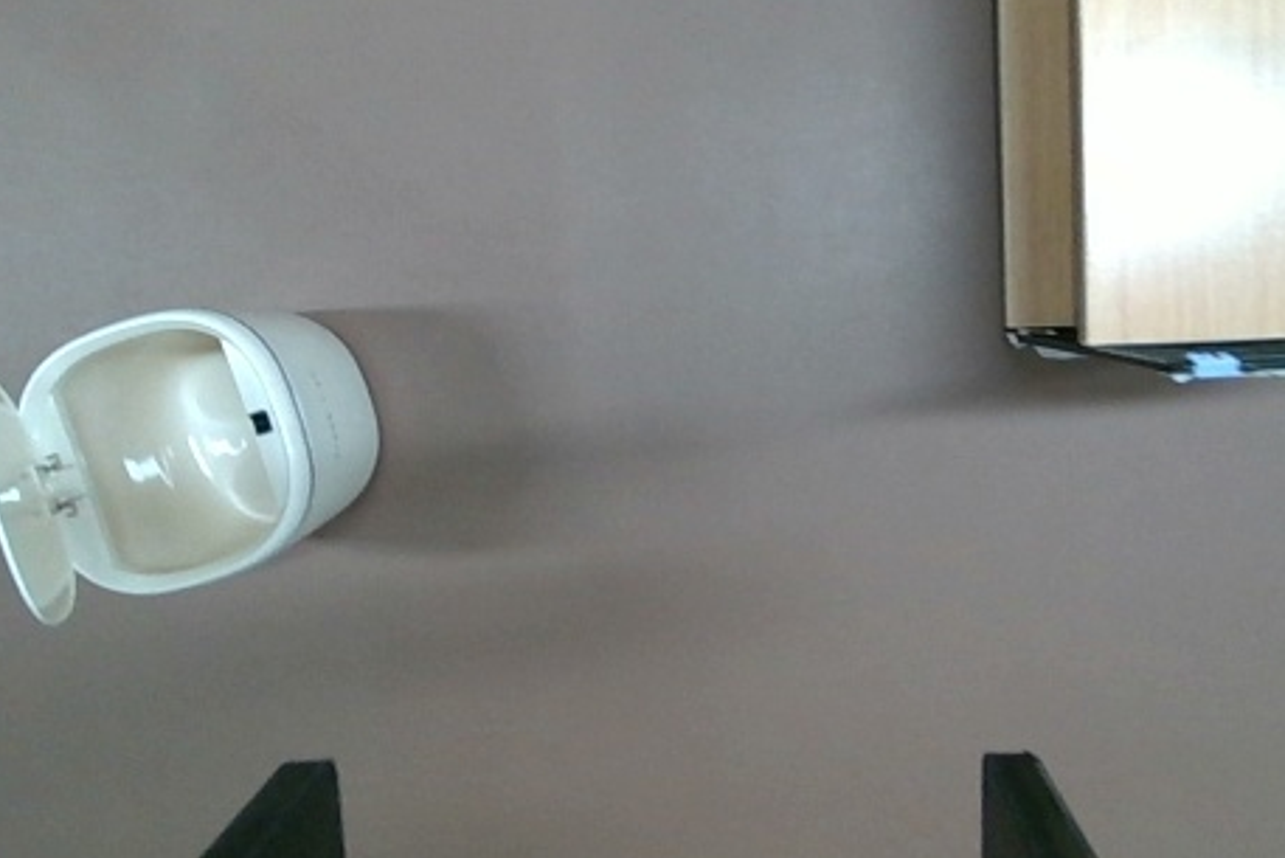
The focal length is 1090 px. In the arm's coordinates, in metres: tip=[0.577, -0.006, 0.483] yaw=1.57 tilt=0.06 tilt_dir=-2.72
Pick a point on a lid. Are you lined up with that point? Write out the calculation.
Lid: pixel (1, 499)
Spot straight below the gripper: (749, 400)
Gap right in the picture ≈ -0.308 m
Gap up in the picture ≈ -0.016 m
Picture right, in the arm's axes = (cos(yaw), sin(yaw)) = (cos(1.57), sin(1.57)) = (0.001, 1.000)
Picture up, in the arm's axes = (-sin(yaw), cos(yaw)) = (-1.000, 0.001)
Move = gap right × picture right + gap up × picture up = -0.308 × (0.001, 1.000) + (-0.016) × (-1.000, 0.001) = (0.016, -0.308) m
Goal = tip + move = (0.577, -0.006) + (0.016, -0.308) = (0.593, -0.314) m
Distance to move = √(0.016² + (-0.308)²) = 0.308 m
Lined up (within 0.02 m)? 0.308 ≥ 0.02, so no
